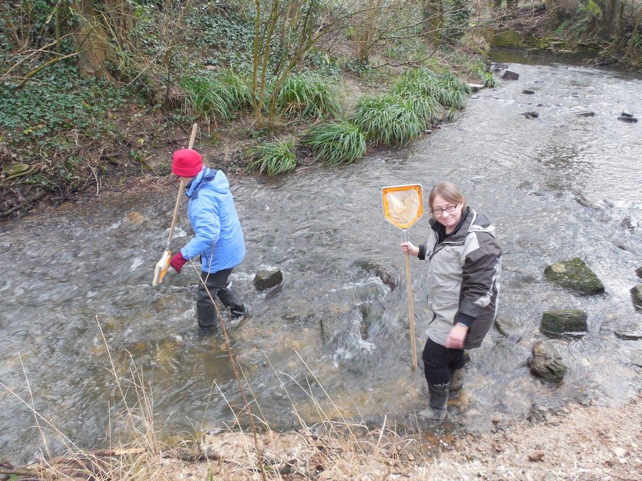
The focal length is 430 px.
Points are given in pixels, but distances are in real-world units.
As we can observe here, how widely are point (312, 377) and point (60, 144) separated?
570cm

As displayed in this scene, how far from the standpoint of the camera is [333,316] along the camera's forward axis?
4324mm

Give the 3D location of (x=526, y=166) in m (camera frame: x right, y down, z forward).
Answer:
(3.58, -1.29, 7.56)

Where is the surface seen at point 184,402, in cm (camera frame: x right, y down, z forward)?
(-108, 128, 343)

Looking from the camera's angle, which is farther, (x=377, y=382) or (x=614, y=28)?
(x=614, y=28)

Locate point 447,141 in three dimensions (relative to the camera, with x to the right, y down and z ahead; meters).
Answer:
(2.59, -2.04, 8.91)

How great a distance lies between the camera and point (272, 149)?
760cm

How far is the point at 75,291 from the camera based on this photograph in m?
4.85

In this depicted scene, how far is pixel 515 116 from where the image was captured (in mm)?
10234

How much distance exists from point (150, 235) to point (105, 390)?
2730mm

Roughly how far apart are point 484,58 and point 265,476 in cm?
1798

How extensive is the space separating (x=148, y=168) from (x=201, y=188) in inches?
168

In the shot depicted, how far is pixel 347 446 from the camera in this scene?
8.26 ft

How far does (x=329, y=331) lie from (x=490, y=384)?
4.77 ft

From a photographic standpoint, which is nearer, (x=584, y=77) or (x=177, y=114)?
(x=177, y=114)

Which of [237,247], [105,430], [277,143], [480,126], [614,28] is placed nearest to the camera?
[105,430]

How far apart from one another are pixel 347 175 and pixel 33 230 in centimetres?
478

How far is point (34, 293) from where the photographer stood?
190 inches

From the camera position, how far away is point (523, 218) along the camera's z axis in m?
5.89

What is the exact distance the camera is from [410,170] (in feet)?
25.2

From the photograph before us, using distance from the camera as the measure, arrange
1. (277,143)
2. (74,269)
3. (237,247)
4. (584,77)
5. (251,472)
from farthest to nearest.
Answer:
(584,77) → (277,143) → (74,269) → (237,247) → (251,472)

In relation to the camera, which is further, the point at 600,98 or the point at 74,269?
the point at 600,98

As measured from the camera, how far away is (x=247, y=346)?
401 centimetres
